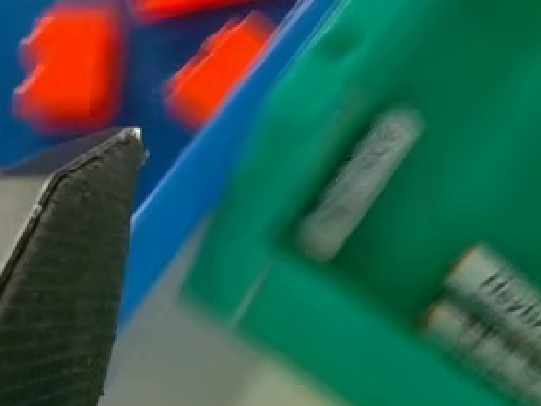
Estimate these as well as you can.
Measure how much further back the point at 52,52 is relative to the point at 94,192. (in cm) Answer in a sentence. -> Behind the point at 94,192, at a greater camera distance, sits the point at 52,52, by 12.5 cm.
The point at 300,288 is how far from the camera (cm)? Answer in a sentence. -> The photo places the point at 300,288 at a depth of 16.5 cm.
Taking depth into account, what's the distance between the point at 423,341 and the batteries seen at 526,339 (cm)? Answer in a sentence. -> distance from the point at 423,341 to the batteries seen at 526,339 is roughly 3.2 cm
